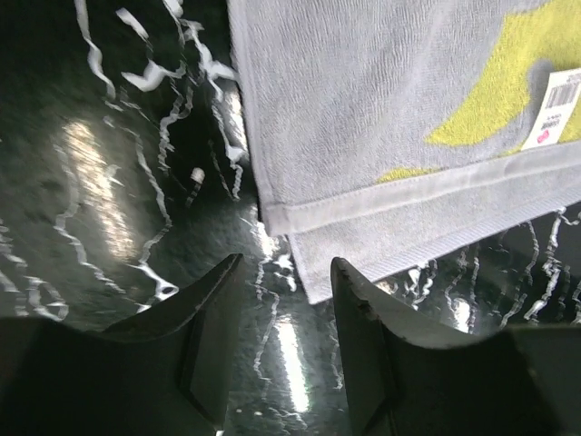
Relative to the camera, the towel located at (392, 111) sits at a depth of 192 millimetres.
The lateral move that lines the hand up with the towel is 56 millimetres right.
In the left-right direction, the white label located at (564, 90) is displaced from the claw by 163 millimetres right.
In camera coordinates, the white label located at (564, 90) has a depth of 208 millimetres.
